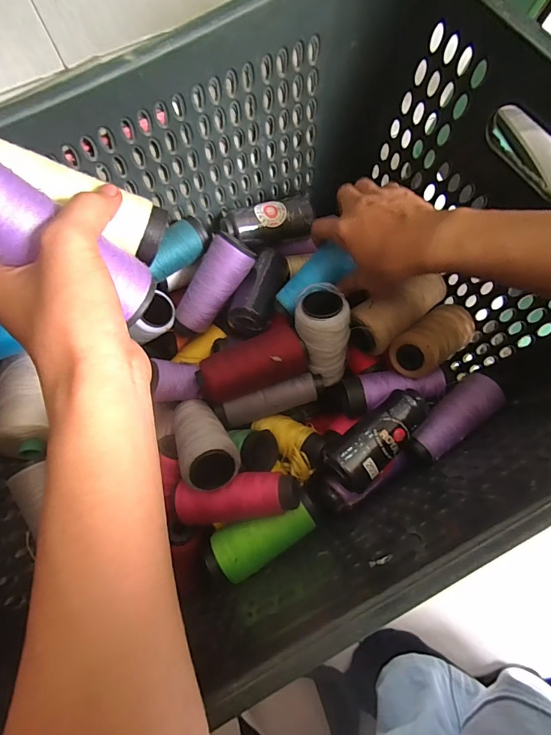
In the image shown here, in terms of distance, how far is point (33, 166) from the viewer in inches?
8.56

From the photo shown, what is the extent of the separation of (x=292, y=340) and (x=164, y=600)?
27.0 centimetres

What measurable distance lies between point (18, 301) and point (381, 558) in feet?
0.804

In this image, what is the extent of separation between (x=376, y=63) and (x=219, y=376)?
0.325 m

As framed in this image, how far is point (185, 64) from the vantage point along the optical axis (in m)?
0.304

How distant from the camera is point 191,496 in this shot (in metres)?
0.374

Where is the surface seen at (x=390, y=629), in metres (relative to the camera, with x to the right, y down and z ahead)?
(0.140, 0.318, 0.477)

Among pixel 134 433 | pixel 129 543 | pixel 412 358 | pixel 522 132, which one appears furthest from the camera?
pixel 412 358

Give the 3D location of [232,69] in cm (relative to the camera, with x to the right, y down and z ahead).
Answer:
(-3.6, -24.9, 32.9)

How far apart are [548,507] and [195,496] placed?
11.01 inches

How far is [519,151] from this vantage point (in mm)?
319

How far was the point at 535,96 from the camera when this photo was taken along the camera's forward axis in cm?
28.7

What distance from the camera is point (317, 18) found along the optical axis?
32.8 centimetres

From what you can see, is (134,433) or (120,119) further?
(120,119)

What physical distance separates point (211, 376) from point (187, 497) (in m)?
0.119

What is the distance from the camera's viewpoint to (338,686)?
0.449 m

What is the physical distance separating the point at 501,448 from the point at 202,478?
251 mm

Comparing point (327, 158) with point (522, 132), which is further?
point (327, 158)

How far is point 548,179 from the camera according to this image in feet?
1.023

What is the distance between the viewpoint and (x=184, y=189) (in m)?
0.414

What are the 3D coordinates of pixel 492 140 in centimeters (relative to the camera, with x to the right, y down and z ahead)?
(18.3, -19.1, 33.1)

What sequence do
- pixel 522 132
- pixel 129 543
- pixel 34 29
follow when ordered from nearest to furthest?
pixel 129 543 → pixel 522 132 → pixel 34 29

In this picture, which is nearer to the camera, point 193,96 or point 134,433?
point 134,433
